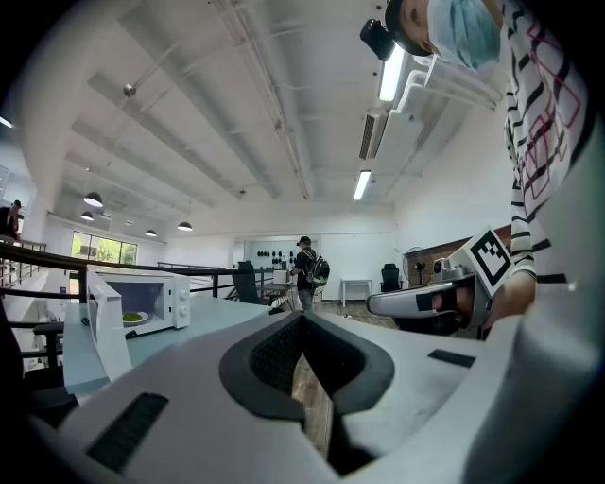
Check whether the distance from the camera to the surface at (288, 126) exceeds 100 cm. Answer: yep
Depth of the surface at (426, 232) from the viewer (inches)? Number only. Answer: 108.4
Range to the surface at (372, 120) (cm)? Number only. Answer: 140.7
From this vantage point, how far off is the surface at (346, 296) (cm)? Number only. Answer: 429.8
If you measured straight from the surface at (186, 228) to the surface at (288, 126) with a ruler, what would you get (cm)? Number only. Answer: 479.7
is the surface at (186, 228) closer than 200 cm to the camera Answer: nope
